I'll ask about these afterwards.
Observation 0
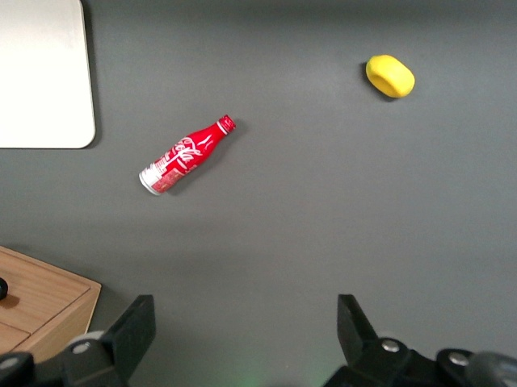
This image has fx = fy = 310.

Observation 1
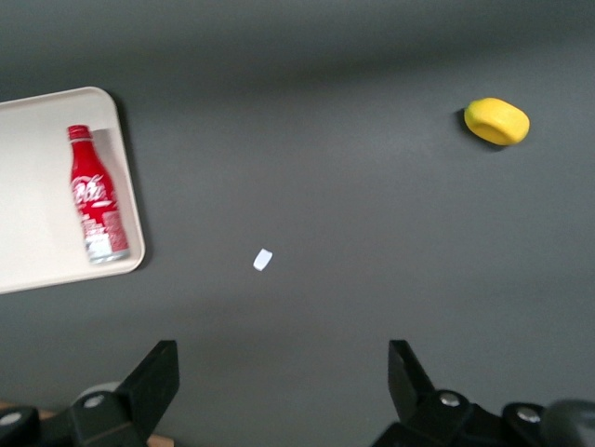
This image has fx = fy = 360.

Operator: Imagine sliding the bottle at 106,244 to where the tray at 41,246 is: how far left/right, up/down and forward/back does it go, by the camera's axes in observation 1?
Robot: Left 11.9 centimetres, down 0.5 centimetres, forward 3.9 centimetres
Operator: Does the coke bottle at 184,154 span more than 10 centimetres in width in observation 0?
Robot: No
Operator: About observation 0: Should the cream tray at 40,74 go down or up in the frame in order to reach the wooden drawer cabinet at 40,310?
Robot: Down
